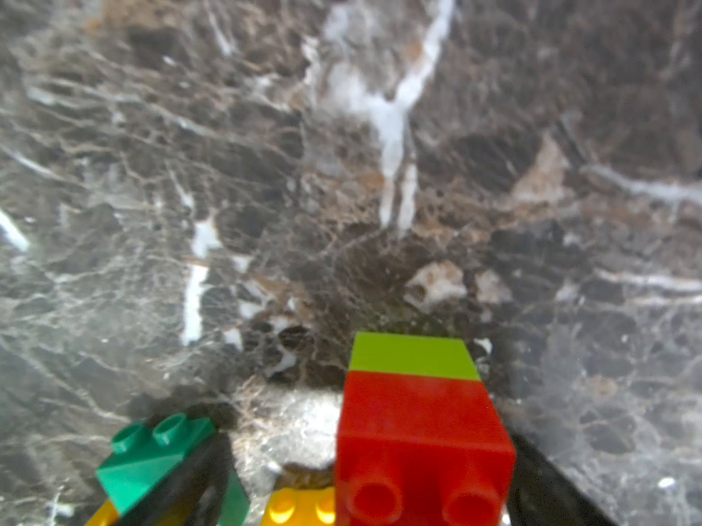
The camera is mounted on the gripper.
1. I'm trying to figure out which is closer to the gripper's fingertips, the lime brick at 410,356 or the green sloped brick at 147,456. Which is it?
the lime brick
2. Which direction, right or left, would a robot push the green sloped brick at 147,456 to get it to the red brick at 420,440?
right
3. What direction should the gripper shift laterally to get farther from the yellow brick at 300,511?
right
4. Vertical direction only, in the image: which way is the yellow brick at 300,511 from the lime brick at 410,356, up or down?
down
5. Which way does the red brick at 420,440 need to move relative to the camera to reach the green sloped brick at 147,456, farther or closer?
farther
